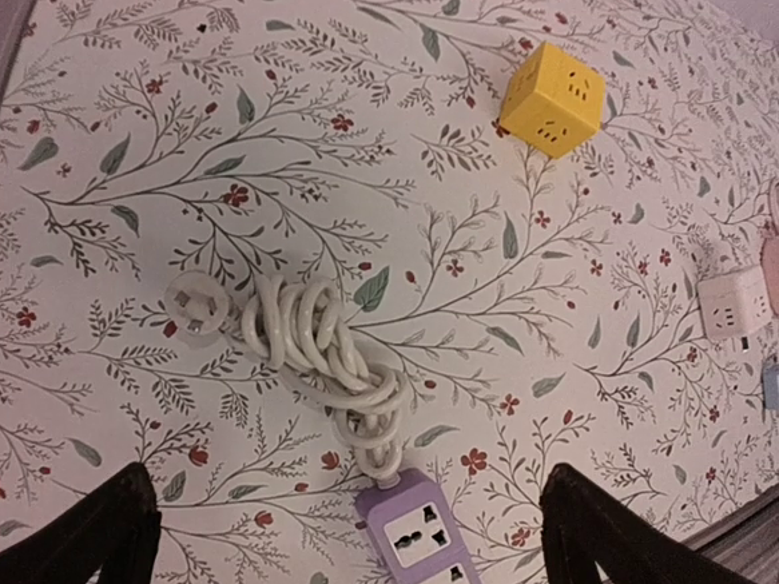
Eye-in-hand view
<question>If a vertical line is drawn on the image halfway between the yellow cube socket and the purple power strip, is the purple power strip to its right or left?</question>
<answer>Left</answer>
<question>Which way must the camera pan, right or left, for the yellow cube socket to arrive at the middle of the frame?</question>
<answer>Right</answer>
<question>If you scatter-plot the objects' pixel coordinates on matplotlib's default y-up axes without inverting them, which of the purple power strip or the yellow cube socket is plotted lower?</question>
<answer>The yellow cube socket</answer>
